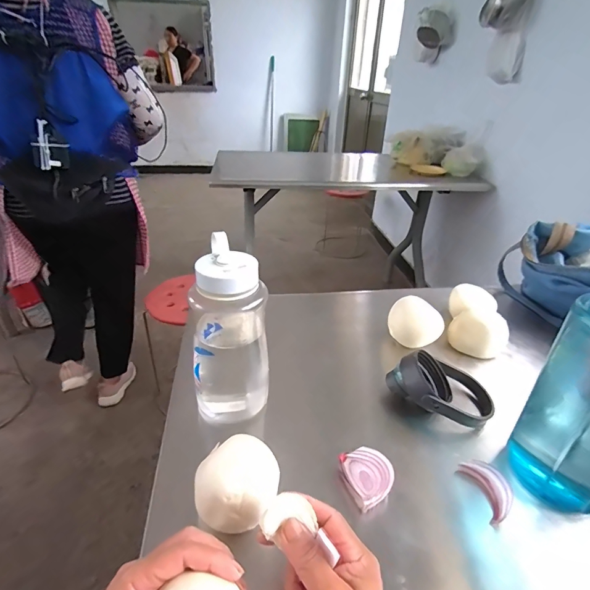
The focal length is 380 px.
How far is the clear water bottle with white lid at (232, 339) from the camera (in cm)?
46.3
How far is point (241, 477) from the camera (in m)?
0.331
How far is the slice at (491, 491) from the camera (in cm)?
39.9
